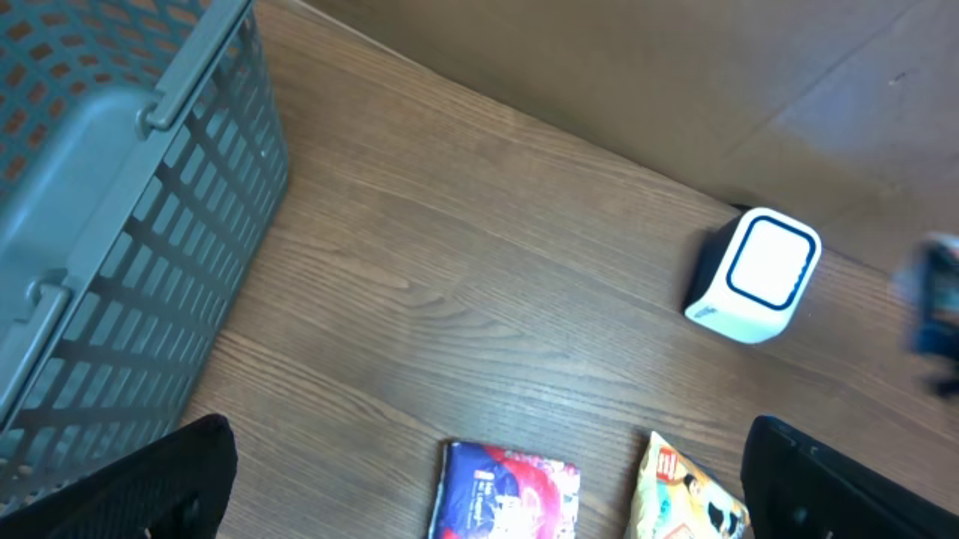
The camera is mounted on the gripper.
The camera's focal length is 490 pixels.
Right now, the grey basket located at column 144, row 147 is 0.256 meters from the gripper tips.
